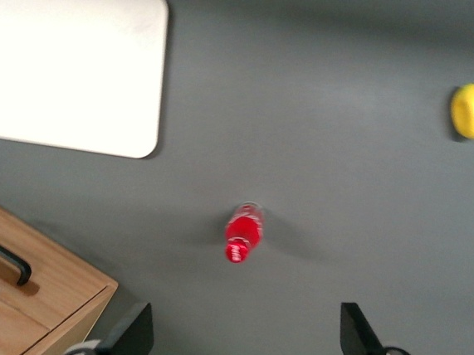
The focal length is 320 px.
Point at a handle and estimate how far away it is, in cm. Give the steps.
Position in the image: (3, 252)
Edges: (1, 245), (27, 280)
Size in the image = sqrt((27 - 1)^2 + (280 - 245)^2) = 44 px
True size ≈ 6.5 cm
Depth = focal length * true size / size in the image = 320 * 6.5 / 44 = 47.3 cm
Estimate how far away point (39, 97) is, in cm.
54.9
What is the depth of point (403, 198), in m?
0.561
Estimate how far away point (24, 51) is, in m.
0.535
